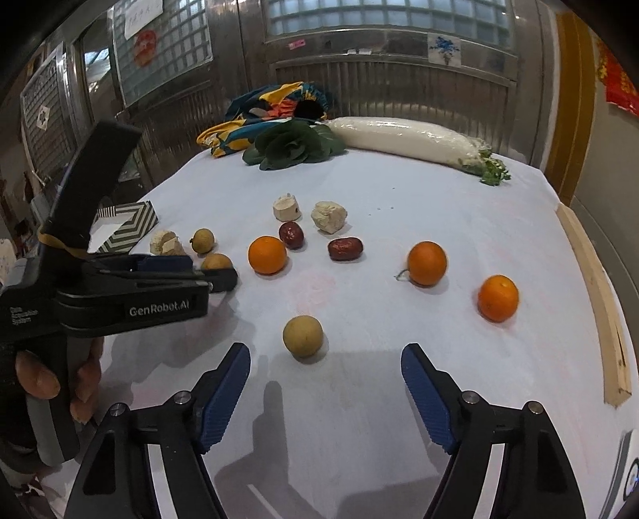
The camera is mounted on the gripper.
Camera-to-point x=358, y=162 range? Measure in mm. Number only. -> 357
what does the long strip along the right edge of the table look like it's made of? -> wood
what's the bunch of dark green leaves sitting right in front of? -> a colorful patterned cloth
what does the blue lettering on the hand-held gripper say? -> the lettering on the gripper is white, not blue, and it reads genrobot.ai.
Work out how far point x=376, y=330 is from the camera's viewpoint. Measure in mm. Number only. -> 158
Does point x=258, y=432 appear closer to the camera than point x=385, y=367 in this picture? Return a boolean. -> True
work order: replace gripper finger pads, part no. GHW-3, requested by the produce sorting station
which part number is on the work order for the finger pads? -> GHW-3
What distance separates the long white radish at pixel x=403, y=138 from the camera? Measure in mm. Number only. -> 345
